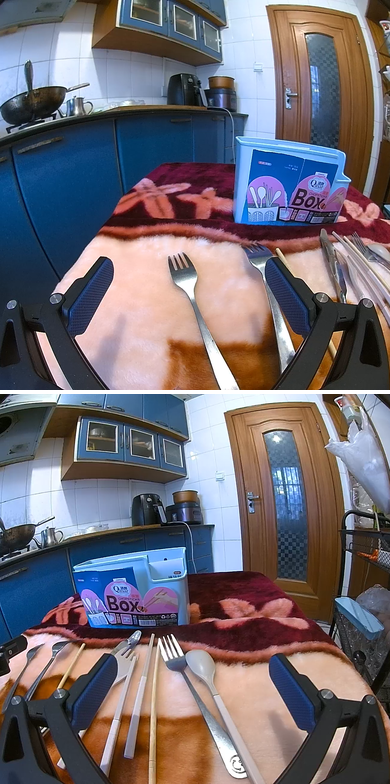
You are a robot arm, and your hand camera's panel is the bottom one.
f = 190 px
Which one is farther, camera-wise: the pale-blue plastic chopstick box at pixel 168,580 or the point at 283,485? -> the point at 283,485
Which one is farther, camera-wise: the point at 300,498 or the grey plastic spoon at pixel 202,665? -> the point at 300,498
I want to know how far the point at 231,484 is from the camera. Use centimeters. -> about 136.5 cm
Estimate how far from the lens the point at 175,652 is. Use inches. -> about 8.0 in
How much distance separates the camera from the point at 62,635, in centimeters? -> about 26.1 cm
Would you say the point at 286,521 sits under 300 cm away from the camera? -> yes
